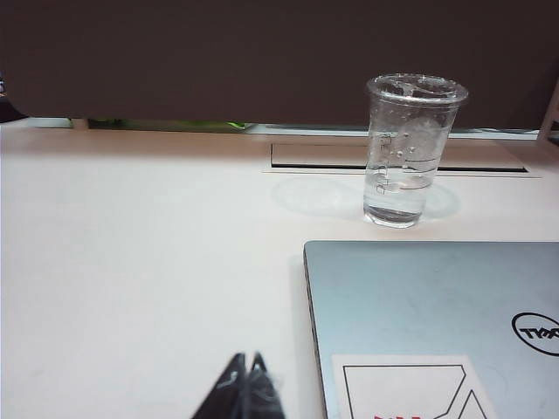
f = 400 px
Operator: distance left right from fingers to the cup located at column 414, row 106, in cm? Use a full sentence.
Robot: Measured left/right from the fingertips, the cup located at column 414, row 106 sits 12.2 cm to the right.
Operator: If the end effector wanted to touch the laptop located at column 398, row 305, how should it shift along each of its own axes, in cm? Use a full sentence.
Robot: The fingertips will meet the laptop located at column 398, row 305 after a gripper-frame move of 9.3 cm to the right, 13.2 cm down and 16.7 cm forward.
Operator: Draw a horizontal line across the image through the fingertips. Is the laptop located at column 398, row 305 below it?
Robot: No.
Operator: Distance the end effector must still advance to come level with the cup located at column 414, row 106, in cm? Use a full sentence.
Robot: In the pointing direction, the distance still to close between the jaws and the cup located at column 414, row 106 is 29.6 cm.
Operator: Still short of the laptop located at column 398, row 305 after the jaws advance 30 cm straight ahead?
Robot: no
